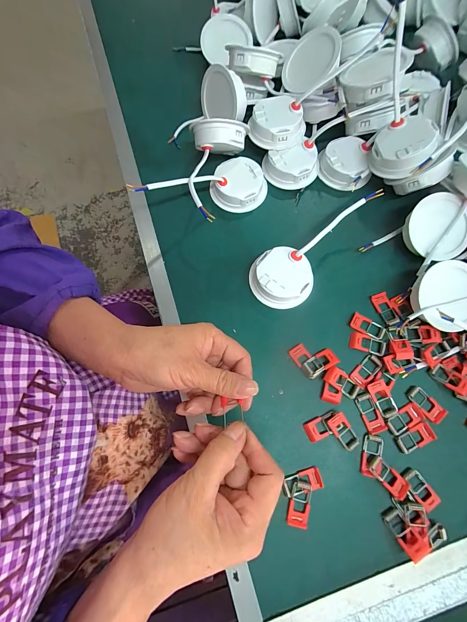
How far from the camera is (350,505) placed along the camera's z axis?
0.26 metres

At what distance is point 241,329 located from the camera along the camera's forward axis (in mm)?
302

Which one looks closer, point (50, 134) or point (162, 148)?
point (162, 148)

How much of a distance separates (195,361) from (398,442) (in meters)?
0.22

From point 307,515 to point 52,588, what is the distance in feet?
0.78

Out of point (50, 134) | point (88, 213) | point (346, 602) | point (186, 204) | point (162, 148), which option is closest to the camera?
point (346, 602)

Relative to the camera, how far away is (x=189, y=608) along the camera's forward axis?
320 mm

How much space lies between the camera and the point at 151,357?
0.687 feet

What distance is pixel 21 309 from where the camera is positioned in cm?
21.9

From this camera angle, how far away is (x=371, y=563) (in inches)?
9.61

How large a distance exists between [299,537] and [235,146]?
0.42m

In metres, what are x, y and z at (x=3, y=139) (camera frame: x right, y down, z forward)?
(-1.155, -0.862, 1.381)

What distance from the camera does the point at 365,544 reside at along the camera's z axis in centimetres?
25.0

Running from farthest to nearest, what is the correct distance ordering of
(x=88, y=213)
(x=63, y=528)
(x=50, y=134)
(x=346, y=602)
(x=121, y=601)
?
(x=50, y=134)
(x=88, y=213)
(x=346, y=602)
(x=63, y=528)
(x=121, y=601)

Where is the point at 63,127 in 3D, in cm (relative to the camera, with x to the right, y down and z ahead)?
(-85.2, -92.4, 138.1)

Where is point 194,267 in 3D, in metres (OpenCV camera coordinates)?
(-0.047, -0.052, 0.325)

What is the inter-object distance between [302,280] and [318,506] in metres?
0.22

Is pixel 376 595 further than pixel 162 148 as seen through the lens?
No

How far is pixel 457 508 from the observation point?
0.26 metres

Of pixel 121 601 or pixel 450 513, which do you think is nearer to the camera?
pixel 121 601

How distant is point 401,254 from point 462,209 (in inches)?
2.77

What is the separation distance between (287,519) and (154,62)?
2.234 ft

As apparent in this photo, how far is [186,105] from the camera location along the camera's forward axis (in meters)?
0.53
